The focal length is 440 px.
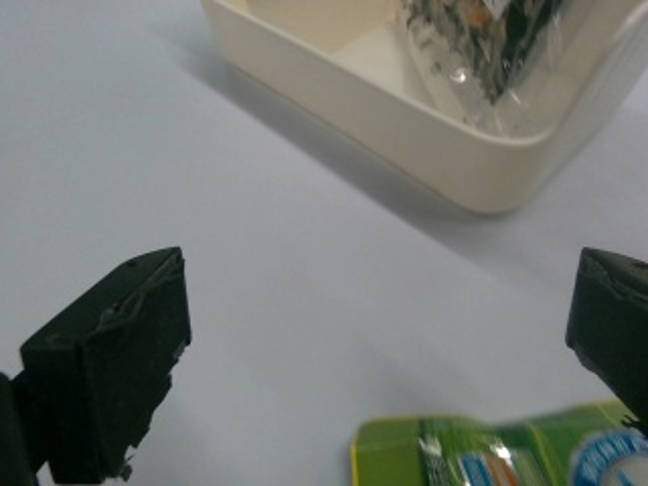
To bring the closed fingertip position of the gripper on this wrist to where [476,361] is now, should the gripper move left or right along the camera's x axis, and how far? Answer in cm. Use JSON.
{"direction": "right", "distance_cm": 4.2}

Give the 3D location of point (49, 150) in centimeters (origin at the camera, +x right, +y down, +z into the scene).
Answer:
(-15.4, -5.2, 25.2)

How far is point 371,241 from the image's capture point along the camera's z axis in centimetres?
19.4

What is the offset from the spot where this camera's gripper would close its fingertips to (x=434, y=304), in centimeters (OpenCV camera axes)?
(3.1, 1.8, 6.0)

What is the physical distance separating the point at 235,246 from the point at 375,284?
66mm

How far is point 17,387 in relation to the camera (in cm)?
6.2

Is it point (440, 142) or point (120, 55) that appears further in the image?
point (120, 55)

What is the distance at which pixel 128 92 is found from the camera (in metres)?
0.281

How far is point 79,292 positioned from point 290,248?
9.3 centimetres

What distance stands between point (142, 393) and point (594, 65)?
5.65 inches

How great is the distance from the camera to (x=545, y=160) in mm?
162

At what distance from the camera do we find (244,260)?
195 mm

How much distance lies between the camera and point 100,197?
0.227m

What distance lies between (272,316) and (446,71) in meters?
0.141

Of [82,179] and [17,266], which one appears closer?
[17,266]

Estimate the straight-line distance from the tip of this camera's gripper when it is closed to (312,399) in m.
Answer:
0.068

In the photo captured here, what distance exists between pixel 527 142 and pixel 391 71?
0.138 meters

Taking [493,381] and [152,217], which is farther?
[152,217]

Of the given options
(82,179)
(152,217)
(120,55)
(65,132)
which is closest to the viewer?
(152,217)

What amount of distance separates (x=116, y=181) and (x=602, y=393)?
0.236 metres

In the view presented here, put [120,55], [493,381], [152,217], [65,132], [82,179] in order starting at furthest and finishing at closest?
[120,55] > [65,132] > [82,179] > [152,217] > [493,381]

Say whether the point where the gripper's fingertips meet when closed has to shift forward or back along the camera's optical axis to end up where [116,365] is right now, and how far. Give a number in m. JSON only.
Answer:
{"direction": "back", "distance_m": 0.044}

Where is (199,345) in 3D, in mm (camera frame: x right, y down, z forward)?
(-48, 40, 173)

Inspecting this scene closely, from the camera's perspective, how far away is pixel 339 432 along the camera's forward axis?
148 millimetres

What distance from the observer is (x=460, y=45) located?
0.200m

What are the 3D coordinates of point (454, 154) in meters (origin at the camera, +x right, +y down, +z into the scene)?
(0.051, -0.034, 0.168)

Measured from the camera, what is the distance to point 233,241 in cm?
20.2
